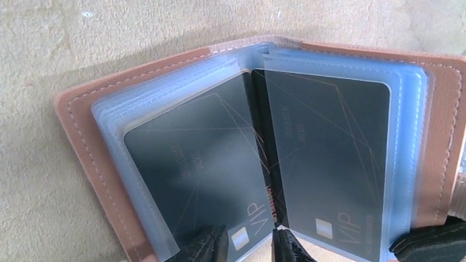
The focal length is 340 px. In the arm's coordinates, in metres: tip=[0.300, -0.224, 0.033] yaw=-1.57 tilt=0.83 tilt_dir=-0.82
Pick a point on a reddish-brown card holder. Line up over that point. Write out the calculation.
Reddish-brown card holder: pixel (431, 104)
Going straight down, the gripper lands at: (234, 225)
Offset right in the image ≈ 0.035 m
Offset up in the image ≈ 0.058 m
Image right, in the arm's axes = (cos(yaw), sin(yaw)) = (cos(-1.57), sin(-1.57)) = (0.001, -1.000)
Image up, in the arm's axes = (-sin(yaw), cos(yaw)) = (1.000, 0.001)
Move = offset right × image right + offset up × image up = 0.035 × (0.001, -1.000) + 0.058 × (1.000, 0.001) = (0.058, -0.035) m
New position = tip + move = (0.300, -0.224) + (0.058, -0.035) = (0.358, -0.259) m
Distance to move = √(0.058² + (-0.035)²) = 0.068 m
Already lined up (within 0.02 m)? 0.068 ≥ 0.02, so no
